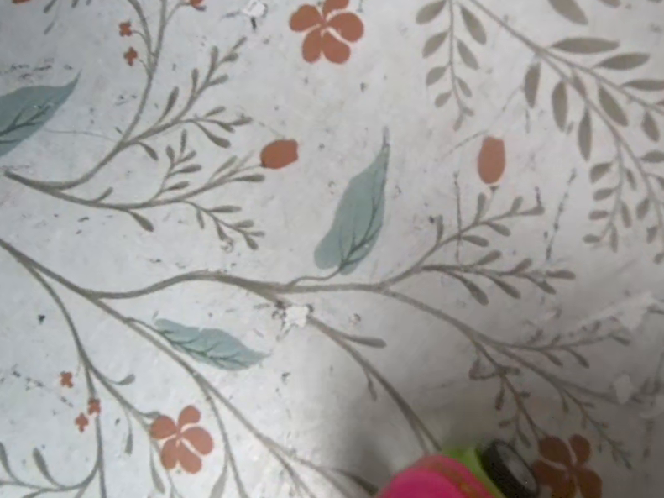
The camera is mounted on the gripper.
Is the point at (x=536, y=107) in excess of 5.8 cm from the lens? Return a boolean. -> true
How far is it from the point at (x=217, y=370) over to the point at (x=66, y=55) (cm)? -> 8.5 cm
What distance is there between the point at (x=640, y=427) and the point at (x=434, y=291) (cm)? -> 4.9 cm
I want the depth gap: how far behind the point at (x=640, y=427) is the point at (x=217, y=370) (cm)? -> 3.3 cm
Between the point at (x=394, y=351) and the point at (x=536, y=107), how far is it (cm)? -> 5.8 cm
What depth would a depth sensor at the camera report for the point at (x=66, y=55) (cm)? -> 15.6 cm
